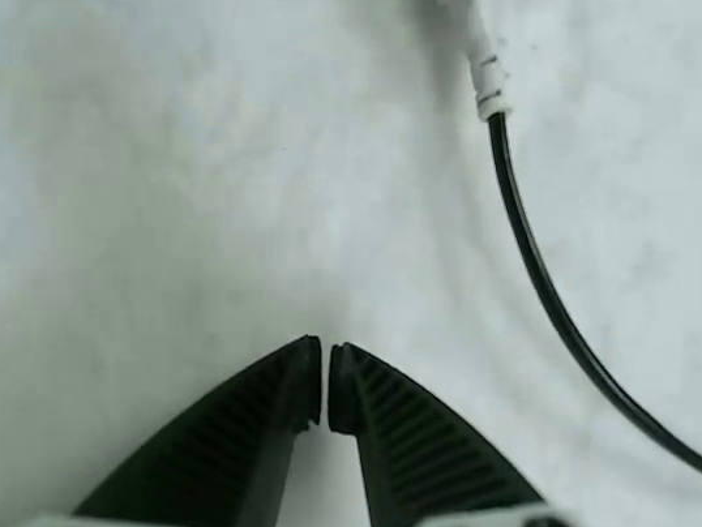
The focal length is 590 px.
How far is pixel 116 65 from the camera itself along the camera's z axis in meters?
0.158

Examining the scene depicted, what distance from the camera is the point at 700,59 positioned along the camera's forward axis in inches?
6.57

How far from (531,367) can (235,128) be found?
102 mm

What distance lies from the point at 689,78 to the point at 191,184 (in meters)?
0.140

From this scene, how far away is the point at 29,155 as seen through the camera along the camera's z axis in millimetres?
157

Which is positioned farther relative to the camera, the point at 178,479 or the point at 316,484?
the point at 316,484

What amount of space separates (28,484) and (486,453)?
0.401 feet

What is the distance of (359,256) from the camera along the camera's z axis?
16.0cm

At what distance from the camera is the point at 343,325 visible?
0.158 m

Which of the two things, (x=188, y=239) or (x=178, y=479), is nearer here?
(x=178, y=479)

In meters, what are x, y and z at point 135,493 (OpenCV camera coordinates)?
(-0.031, 0.033, 0.086)

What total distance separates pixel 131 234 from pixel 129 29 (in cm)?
5.5

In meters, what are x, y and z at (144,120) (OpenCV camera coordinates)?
(-0.055, -0.038, 0.158)

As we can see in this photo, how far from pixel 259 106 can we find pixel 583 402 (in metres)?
0.118

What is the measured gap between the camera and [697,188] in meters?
0.164

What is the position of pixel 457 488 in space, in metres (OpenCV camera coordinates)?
(0.016, 0.033, 0.089)

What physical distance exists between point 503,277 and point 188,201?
8.7 cm

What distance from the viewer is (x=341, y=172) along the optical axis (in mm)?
160

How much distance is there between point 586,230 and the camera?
6.36 inches

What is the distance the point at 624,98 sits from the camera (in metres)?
0.165
